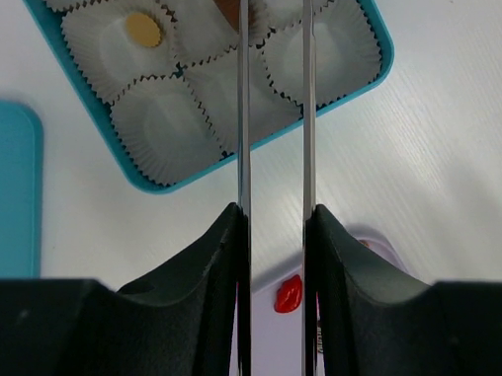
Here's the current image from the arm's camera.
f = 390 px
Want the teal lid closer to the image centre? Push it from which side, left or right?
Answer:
left
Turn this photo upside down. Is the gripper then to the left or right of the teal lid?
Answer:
left
